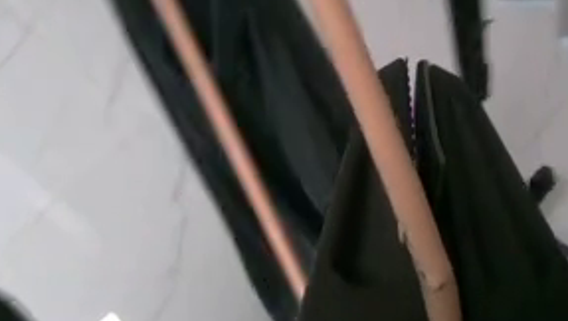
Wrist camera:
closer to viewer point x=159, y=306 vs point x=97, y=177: Point x=159, y=306.
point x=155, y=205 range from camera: 1.51 m.
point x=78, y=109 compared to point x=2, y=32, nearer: Point x=78, y=109.
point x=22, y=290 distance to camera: 1.49 m.
